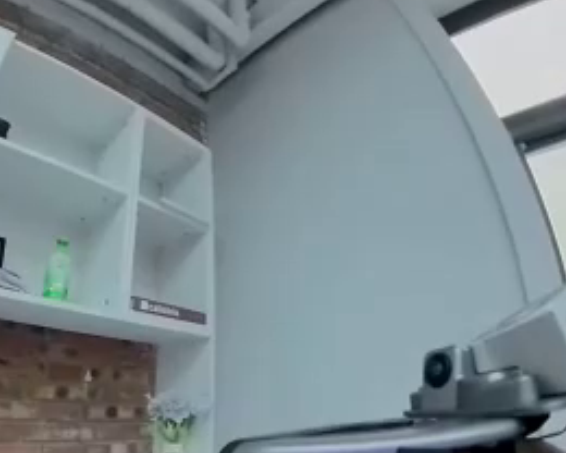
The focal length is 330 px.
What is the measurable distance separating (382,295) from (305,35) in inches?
49.66

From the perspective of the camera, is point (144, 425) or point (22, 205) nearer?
point (22, 205)

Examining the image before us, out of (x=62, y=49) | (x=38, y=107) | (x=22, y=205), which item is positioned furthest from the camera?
(x=62, y=49)

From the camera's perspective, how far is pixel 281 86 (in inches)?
60.78

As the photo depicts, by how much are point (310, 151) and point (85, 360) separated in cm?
109.3

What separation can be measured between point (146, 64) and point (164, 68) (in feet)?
0.32

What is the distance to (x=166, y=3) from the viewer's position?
134.5 cm

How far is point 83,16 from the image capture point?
3.916ft

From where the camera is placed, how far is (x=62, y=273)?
64.6cm

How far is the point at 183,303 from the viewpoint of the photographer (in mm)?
916

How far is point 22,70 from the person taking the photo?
2.180 ft

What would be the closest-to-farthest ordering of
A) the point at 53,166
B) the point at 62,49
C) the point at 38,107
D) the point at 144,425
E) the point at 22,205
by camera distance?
the point at 53,166 → the point at 22,205 → the point at 38,107 → the point at 144,425 → the point at 62,49

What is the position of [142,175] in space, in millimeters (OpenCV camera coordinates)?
(-496, -204, 1137)

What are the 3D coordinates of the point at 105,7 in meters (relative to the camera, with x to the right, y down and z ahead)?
(-0.661, -0.987, 1.189)

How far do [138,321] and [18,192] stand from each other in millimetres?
459

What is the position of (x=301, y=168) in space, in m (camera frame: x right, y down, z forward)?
(0.073, -0.219, 1.317)

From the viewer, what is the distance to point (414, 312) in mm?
930

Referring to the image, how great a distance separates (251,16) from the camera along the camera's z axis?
1648mm

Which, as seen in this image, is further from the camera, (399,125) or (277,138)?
(277,138)

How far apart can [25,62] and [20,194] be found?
1.172ft

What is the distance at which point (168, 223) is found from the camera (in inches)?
35.43

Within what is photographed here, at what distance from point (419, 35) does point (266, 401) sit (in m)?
1.44

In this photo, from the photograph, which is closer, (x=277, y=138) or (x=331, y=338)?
(x=331, y=338)
